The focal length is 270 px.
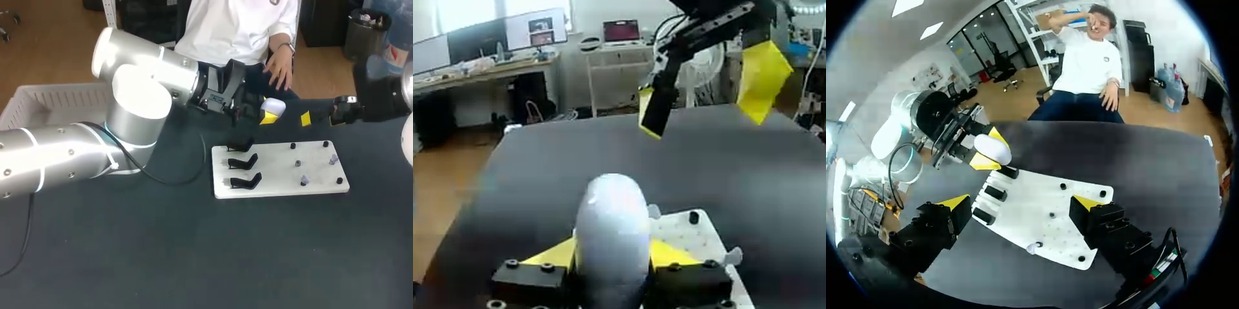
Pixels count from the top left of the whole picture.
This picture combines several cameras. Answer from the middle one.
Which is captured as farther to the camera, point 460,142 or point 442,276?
point 460,142

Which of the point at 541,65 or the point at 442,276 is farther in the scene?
the point at 541,65

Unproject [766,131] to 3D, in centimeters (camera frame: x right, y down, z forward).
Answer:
(31.4, -4.6, 50.4)

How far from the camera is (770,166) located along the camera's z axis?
38.6cm

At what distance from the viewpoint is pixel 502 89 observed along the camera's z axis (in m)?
2.54

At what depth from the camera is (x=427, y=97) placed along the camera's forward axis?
2.30 metres

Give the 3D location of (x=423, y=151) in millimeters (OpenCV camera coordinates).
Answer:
(-2142, -2, 2357)

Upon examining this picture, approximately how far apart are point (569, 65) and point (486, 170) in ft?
7.29

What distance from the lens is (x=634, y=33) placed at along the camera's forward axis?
2.38 m

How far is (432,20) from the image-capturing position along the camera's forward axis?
2.18 metres

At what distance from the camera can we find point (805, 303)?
0.576 feet

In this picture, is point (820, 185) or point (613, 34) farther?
point (613, 34)

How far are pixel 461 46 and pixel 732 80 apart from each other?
2370mm

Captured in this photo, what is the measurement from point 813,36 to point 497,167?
3.27 meters

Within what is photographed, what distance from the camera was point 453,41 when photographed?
201.2 cm

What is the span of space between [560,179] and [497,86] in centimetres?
252.5

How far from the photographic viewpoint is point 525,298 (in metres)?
0.07

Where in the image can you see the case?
(611, 223)
